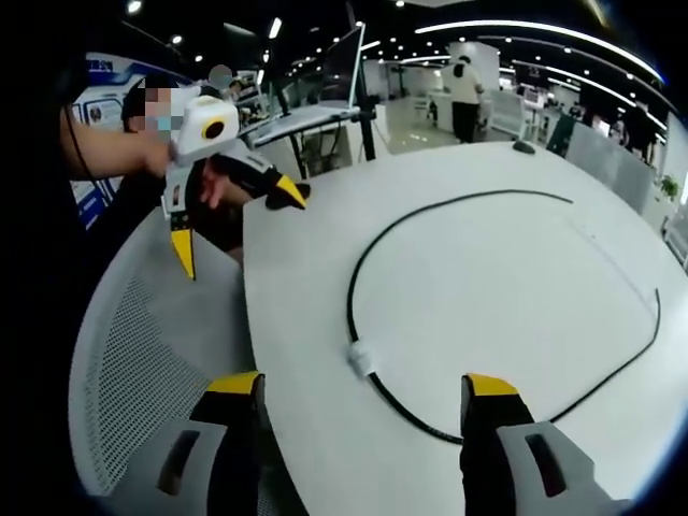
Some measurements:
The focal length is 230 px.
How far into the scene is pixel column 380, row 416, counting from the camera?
6.5 in.
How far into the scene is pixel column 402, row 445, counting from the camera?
5.6 in.
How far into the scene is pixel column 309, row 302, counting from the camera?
10.4 in.
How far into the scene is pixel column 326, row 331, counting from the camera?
9.2 in.
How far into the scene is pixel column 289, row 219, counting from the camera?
15.8 in.
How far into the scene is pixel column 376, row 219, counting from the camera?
14.2 in.
